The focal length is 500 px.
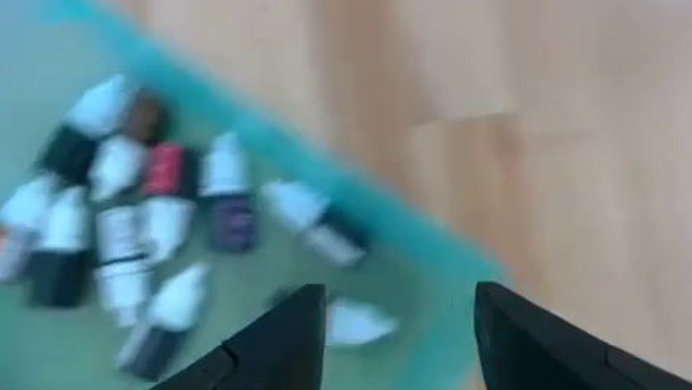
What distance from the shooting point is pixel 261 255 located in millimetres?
210

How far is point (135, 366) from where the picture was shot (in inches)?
7.43

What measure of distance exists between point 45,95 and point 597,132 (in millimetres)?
239

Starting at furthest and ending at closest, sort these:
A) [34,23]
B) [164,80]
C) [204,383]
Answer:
[164,80] > [34,23] > [204,383]

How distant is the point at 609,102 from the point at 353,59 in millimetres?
115

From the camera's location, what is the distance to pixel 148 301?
20.6 cm

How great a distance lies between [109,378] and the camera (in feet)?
0.670

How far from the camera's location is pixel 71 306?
196 mm

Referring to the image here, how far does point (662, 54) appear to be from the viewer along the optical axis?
0.726 ft

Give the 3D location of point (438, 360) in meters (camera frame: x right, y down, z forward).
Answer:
(0.039, 0.069, 0.204)

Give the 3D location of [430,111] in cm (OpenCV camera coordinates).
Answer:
(3.7, -3.6, 21.9)

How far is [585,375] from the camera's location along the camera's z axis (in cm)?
6.3

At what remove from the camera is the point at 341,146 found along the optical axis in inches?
8.56

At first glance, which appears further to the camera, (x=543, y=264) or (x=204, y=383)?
(x=543, y=264)

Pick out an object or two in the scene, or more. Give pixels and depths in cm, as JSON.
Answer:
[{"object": "green tray", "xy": [434, 352], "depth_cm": 20.4}, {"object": "food coloring bottles", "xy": [125, 232], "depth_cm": 19.6}]

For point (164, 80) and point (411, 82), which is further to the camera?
point (411, 82)

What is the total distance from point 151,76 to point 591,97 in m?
0.185

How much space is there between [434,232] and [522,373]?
13.4cm
